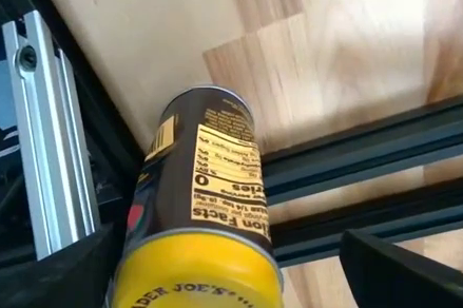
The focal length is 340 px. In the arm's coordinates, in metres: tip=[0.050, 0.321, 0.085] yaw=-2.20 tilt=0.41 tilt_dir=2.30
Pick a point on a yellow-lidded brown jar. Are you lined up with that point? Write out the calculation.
Yellow-lidded brown jar: pixel (200, 238)
Where the gripper would land: (232, 242)
Error right in the image ≈ -0.009 m
Error up in the image ≈ 0.013 m
Image right, in the arm's axes = (cos(yaw), sin(yaw)) = (cos(-2.20), sin(-2.20)) = (-0.589, -0.808)
Image up, in the arm's axes = (-sin(yaw), cos(yaw)) = (0.808, -0.589)
Move = error right × image right + error up × image up = -0.009 × (-0.589, -0.808) + 0.013 × (0.808, -0.589) = (0.016, 0.000) m
Target = tip + move = (0.050, 0.321) + (0.016, 0.000) = (0.066, 0.321) m
Length of the move = √(0.016² + 0.000²) = 0.016 m
Lined up (within 0.02 m)? 0.016 < 0.02, so yes
